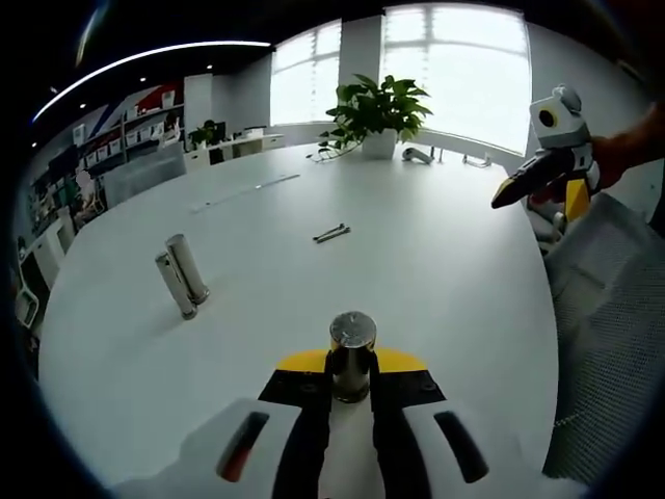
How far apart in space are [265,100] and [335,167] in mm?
4224

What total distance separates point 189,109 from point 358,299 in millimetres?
5546

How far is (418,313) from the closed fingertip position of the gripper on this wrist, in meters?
0.083

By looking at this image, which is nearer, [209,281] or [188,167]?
[209,281]

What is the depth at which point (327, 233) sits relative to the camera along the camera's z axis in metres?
0.281

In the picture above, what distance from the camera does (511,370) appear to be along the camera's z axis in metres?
0.118

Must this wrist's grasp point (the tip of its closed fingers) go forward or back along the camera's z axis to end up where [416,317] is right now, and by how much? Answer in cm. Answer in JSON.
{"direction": "forward", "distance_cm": 5.6}

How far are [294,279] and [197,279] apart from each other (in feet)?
0.313

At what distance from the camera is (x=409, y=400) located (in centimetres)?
6.5

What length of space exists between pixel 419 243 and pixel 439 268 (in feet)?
0.173

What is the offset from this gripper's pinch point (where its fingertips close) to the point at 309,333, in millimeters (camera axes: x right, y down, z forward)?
(-33, 2, 41)

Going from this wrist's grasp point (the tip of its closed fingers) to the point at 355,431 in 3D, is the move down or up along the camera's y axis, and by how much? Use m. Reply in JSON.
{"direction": "down", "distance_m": 0.044}

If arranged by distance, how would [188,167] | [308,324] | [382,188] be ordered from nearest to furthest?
[308,324]
[382,188]
[188,167]

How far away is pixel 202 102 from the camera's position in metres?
3.236

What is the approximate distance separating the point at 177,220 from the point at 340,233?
1.053 ft

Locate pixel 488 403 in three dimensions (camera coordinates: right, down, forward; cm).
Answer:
(9.7, 10.3, 10.0)

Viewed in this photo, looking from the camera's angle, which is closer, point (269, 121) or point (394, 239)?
point (394, 239)

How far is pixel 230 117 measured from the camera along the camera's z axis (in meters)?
3.969

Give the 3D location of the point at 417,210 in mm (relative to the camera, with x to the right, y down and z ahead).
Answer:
(122, -75, 367)

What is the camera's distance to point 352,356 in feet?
0.292

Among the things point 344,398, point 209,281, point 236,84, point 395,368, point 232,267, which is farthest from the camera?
point 236,84

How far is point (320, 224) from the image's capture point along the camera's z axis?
12.09 inches

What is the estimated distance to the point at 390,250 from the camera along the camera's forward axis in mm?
256

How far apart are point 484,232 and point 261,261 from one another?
33.6cm

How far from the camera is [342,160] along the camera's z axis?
735mm

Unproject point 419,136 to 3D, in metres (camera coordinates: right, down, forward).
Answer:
(0.803, -1.308, 2.116)

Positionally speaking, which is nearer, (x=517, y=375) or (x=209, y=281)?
(x=517, y=375)
